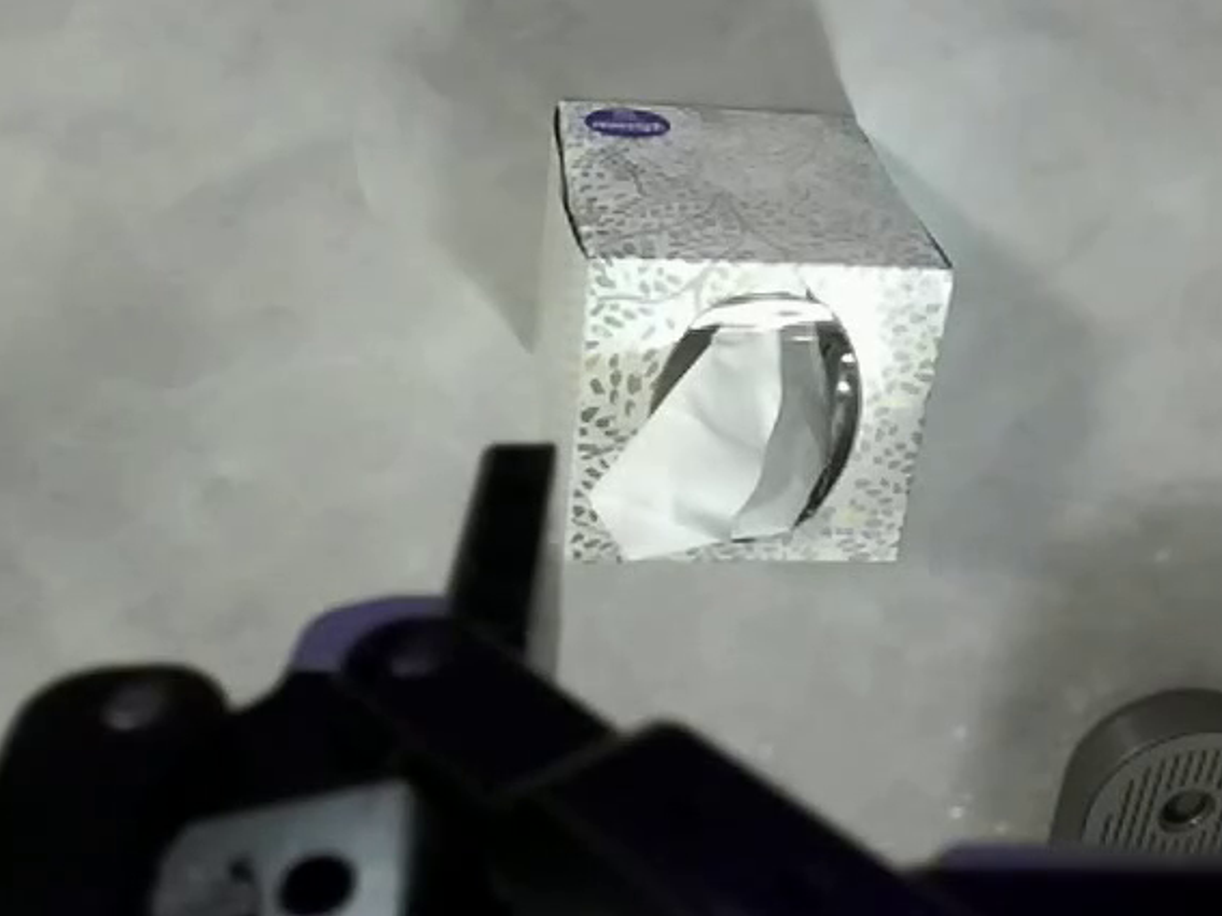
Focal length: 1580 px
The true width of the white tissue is 8cm.
